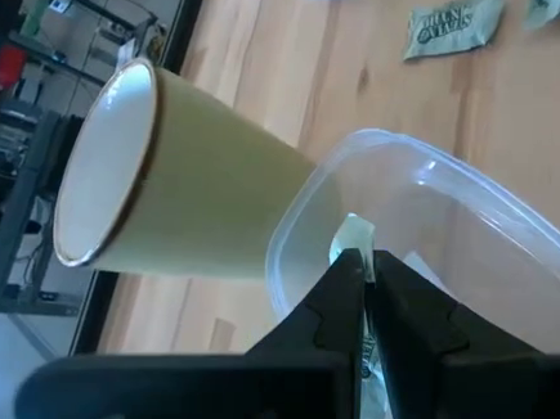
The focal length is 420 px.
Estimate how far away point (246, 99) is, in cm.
34.3
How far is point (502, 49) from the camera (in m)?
0.196
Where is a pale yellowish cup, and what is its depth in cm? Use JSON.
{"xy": [184, 179], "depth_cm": 16.4}
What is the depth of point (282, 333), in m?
0.064
